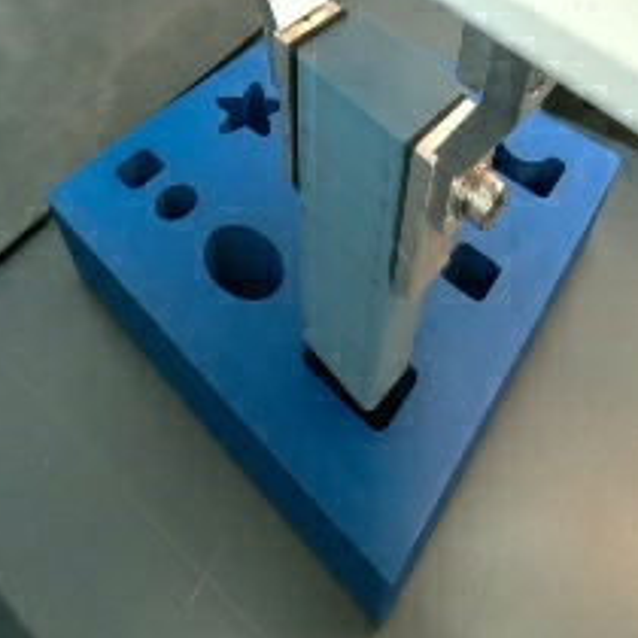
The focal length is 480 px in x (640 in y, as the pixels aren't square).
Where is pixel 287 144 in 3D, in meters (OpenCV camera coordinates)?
(-0.010, -0.040, 0.143)

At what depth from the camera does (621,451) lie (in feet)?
0.751

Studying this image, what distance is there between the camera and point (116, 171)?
0.264 metres

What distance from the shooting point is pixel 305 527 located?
7.76 inches

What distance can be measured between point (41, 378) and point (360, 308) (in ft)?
0.637

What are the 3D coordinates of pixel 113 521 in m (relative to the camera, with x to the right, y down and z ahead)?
(-0.093, 0.069, 0.219)

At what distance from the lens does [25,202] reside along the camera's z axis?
11.99 inches

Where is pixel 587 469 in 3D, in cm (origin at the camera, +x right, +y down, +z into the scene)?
(12.9, 5.4, 22.5)

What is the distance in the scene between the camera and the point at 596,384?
24.8 cm

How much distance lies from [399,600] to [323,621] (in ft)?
0.106

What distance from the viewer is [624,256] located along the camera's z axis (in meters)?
0.292

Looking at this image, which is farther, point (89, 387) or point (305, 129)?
point (89, 387)

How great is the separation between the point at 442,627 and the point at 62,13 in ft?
1.189

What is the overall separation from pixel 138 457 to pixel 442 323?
0.152m

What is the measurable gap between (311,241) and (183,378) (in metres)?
0.098

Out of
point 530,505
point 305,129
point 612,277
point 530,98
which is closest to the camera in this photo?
point 530,98

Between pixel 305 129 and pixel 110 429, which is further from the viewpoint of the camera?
pixel 110 429

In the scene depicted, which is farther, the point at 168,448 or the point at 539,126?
the point at 539,126

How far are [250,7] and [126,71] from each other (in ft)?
0.426

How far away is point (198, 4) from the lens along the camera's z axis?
38.8cm

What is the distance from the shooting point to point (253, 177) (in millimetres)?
258

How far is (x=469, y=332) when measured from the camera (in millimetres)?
206

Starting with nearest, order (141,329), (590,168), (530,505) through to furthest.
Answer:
(530,505)
(141,329)
(590,168)
